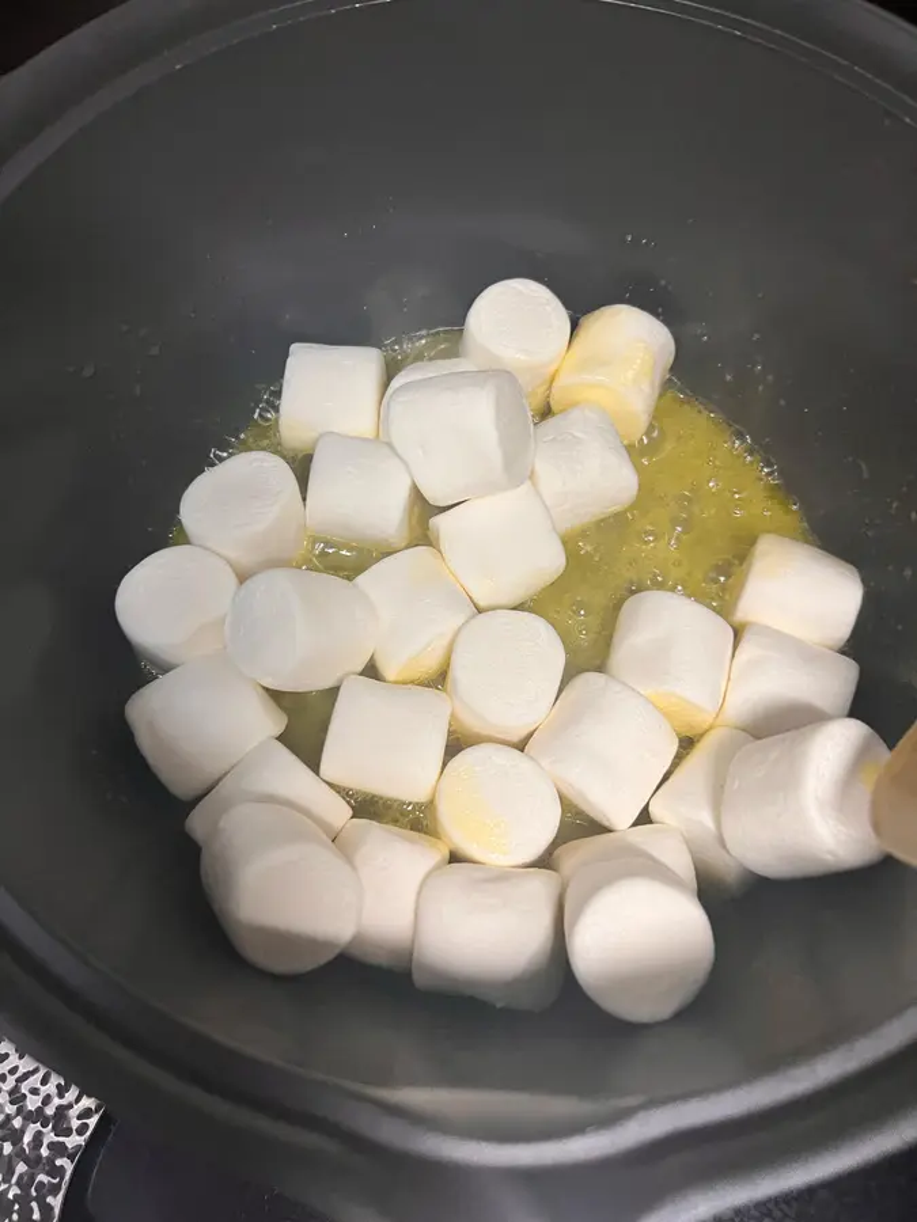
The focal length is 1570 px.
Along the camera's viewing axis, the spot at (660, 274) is 32.2 cm out.
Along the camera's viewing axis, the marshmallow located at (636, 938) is 26.3 cm out.
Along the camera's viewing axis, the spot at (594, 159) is 30.5 cm out.
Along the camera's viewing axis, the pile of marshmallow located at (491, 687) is 29.7 cm out.
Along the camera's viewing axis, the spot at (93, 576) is 29.7 cm out.
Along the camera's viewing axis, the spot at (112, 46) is 26.8 cm out.
